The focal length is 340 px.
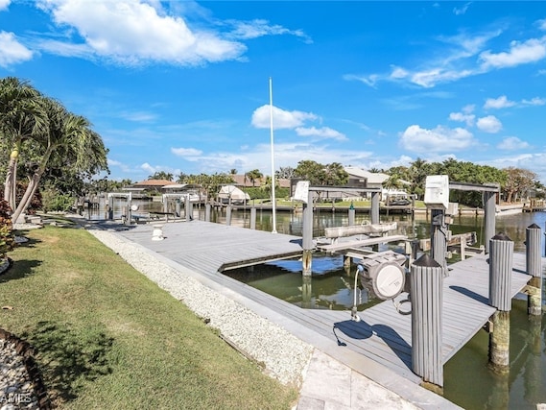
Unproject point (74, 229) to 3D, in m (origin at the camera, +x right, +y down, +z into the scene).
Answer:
(-8.25, 1.04, 14.19)

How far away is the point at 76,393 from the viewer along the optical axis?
10.2ft

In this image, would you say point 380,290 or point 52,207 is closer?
point 380,290

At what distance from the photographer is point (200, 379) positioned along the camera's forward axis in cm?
361

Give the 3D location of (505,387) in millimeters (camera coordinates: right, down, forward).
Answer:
(3511, 2757, 5163)

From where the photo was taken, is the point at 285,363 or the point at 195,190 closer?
the point at 285,363

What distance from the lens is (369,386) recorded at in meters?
3.75

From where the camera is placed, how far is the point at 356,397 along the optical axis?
353 centimetres

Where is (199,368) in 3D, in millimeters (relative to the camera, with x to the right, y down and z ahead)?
(-831, 1839, 3846)

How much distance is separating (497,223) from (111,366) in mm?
37832

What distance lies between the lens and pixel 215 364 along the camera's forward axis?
13.2 feet

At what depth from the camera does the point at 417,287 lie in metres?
3.88

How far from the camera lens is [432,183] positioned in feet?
25.3

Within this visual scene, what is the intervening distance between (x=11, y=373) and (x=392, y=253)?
14.4ft

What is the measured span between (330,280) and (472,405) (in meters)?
6.61

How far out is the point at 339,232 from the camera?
1163cm

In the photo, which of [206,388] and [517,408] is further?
[517,408]

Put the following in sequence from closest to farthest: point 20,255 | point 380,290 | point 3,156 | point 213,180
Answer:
point 380,290 < point 20,255 < point 3,156 < point 213,180

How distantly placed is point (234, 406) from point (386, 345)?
94.7 inches

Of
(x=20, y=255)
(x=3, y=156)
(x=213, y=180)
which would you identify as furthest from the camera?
(x=213, y=180)

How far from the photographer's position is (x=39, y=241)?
9540 mm

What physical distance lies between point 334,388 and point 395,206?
4303 centimetres

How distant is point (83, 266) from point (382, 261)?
646 centimetres
